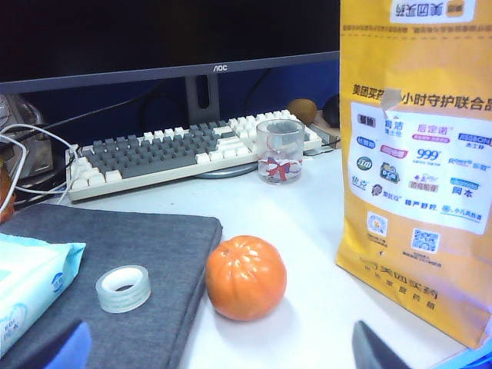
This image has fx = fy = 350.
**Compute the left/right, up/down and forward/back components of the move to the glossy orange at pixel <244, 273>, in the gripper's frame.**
Right: 0.1 cm, then down: 13.2 cm, then forward: 16.1 cm.

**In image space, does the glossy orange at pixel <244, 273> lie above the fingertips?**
Yes.

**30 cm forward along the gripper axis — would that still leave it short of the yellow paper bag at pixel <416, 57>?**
No.

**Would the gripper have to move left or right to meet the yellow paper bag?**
Right.

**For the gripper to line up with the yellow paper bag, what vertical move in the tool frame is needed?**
Up: 4.1 cm.

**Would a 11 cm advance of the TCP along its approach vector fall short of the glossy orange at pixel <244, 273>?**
Yes.

